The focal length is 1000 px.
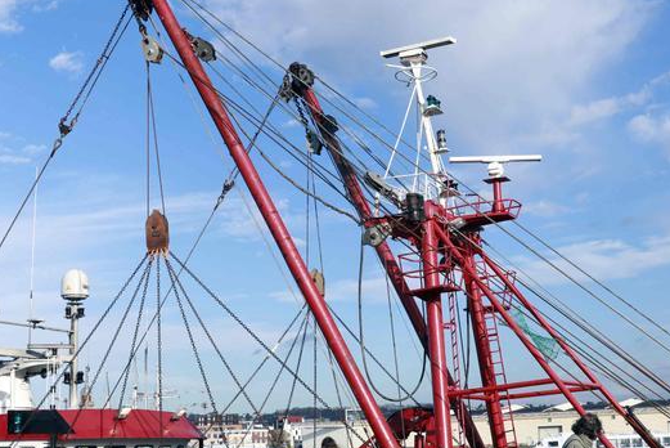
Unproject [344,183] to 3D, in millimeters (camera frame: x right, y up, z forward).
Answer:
(224, 989, 24985)

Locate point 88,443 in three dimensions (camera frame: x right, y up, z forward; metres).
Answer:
(-5.63, -5.02, 22.68)

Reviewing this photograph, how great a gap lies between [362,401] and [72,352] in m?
7.68

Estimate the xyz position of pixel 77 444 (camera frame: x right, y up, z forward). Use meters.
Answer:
(-5.84, -5.03, 22.57)

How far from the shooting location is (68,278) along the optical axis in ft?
78.9

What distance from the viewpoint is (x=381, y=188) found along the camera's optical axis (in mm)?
23030

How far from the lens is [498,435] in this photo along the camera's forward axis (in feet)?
81.4

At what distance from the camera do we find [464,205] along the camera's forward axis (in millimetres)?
23948

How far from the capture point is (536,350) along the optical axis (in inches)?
895

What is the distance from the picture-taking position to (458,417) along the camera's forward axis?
24.2 meters

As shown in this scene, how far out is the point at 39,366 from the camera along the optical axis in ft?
81.2

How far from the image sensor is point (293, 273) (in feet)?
72.6

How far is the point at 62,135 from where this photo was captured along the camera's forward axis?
25419 millimetres
